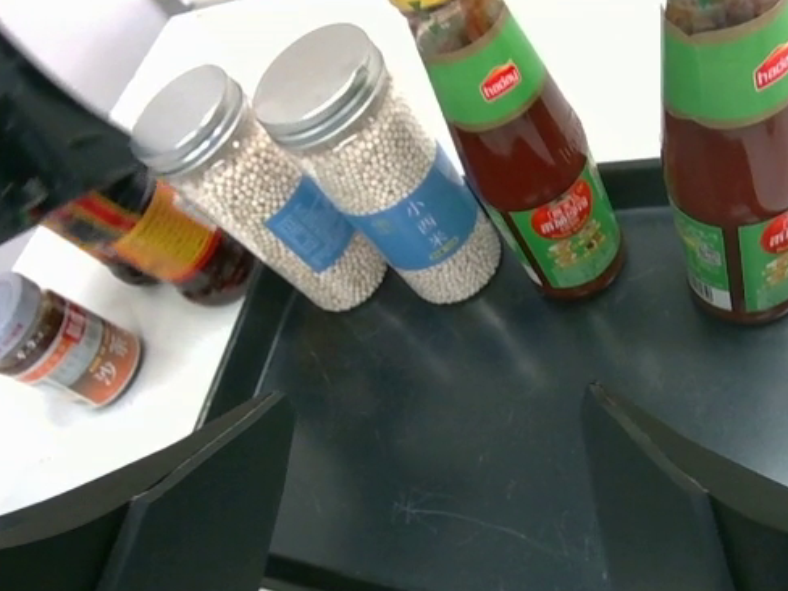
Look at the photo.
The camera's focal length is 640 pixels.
What is the separation between the fingertips and the black tray at <438, 515>? Give it in inches. Roughly is fine.
7 inches.

If you want to line up with the grey-topped jar at <197, 136>, is it a left or a right move?
Left.

How far is the fingertip position from the amber jar at <25, 331>? Give it in inches. Roughly is fine.
14 inches.

From the fingertips, how far forward (along the gripper axis) is the grey-topped jar at <197, 136>? Give it in inches. Roughly is fine.
6 inches.

